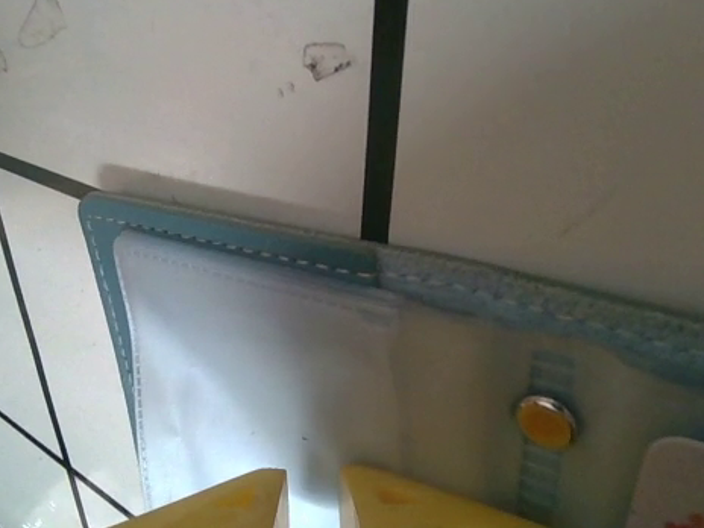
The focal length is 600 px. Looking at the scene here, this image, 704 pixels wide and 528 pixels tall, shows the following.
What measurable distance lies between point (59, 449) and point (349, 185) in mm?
148

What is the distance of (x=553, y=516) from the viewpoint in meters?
0.072

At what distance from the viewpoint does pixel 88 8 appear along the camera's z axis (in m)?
0.087

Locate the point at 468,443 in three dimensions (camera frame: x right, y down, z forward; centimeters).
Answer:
(1.4, 2.2, 7.5)

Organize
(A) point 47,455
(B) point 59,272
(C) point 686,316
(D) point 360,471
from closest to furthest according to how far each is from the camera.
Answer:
(C) point 686,316 < (D) point 360,471 < (B) point 59,272 < (A) point 47,455

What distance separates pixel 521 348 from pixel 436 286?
1.1 centimetres

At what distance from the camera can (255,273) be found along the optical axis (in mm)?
82

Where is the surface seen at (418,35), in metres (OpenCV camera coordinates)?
(0.007, -0.023, 0.062)

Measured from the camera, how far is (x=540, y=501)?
7.2cm

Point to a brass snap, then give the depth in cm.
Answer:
(546, 424), 6.7 cm

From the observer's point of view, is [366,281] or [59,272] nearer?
[366,281]

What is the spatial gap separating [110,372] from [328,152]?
87 millimetres

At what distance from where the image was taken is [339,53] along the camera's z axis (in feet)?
0.222

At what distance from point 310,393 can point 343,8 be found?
5.1 cm

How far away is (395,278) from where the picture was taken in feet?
0.238

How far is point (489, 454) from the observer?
74mm

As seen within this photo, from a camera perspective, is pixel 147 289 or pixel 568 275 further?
pixel 147 289

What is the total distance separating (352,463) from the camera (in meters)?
0.088
